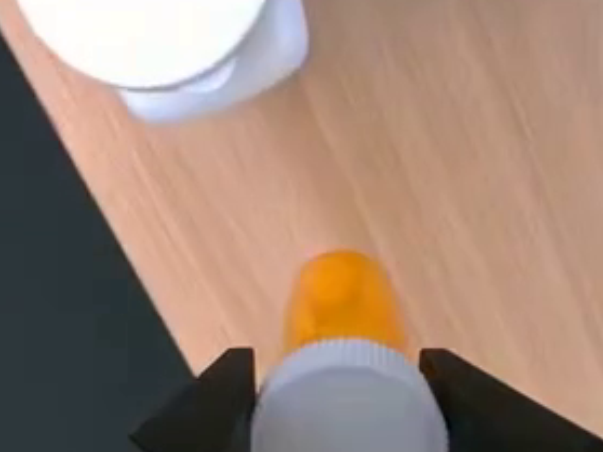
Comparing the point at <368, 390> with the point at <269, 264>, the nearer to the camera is the point at <368, 390>.
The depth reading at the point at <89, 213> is 24 centimeters.
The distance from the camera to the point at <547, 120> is 18 centimeters.
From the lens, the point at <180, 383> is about 25 centimeters away.
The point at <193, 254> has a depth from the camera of 20 centimeters.
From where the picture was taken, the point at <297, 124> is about 19 centimeters away.
